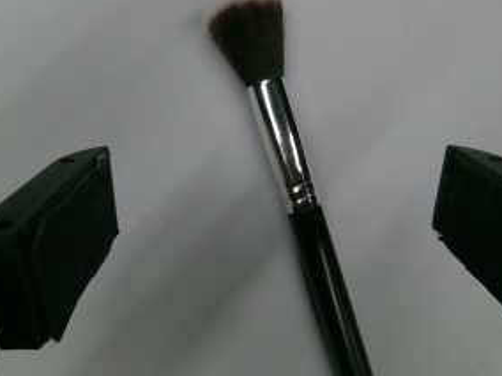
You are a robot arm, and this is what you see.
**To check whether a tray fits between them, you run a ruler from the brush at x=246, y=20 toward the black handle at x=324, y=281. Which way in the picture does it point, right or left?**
right

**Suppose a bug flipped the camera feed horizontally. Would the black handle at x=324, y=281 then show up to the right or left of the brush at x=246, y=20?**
left

